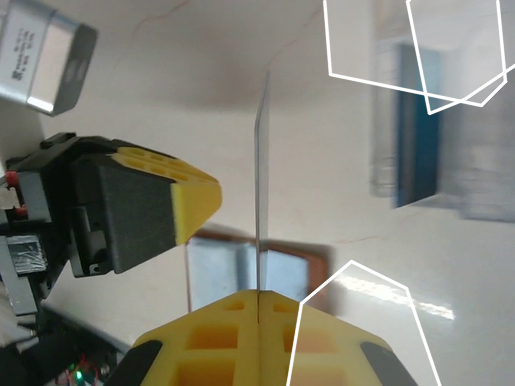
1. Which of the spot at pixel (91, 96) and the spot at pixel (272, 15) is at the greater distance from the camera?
the spot at pixel (91, 96)
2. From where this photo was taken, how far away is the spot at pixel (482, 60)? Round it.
20cm
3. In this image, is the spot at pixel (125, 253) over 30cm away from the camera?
no
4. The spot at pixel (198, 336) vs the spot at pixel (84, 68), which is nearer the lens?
the spot at pixel (198, 336)
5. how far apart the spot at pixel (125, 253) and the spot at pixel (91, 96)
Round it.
29cm
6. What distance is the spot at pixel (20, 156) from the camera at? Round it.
16cm
